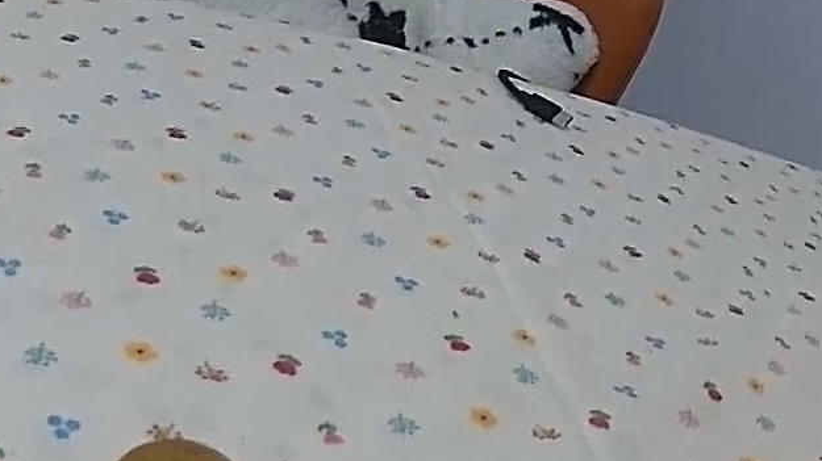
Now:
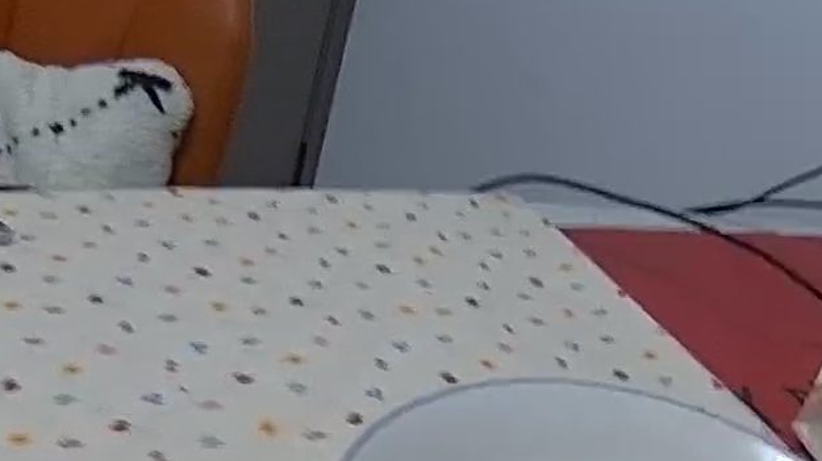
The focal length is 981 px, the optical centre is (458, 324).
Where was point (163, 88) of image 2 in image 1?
[576, 31]
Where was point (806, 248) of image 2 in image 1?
out of view
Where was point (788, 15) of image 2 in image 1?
out of view
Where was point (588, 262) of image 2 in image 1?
out of view
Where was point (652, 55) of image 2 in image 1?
out of view
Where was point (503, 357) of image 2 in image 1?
out of view
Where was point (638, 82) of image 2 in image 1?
out of view
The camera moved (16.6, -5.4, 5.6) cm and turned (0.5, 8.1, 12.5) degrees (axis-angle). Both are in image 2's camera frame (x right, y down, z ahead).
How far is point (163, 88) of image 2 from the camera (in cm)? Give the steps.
Match in image 1: (576, 31)
Lens distortion: too large to triangulate
Depth ≈ 74.4 cm
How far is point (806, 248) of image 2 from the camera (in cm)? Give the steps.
Match in image 1: out of view, so can't triangulate
Depth ≈ 68.4 cm
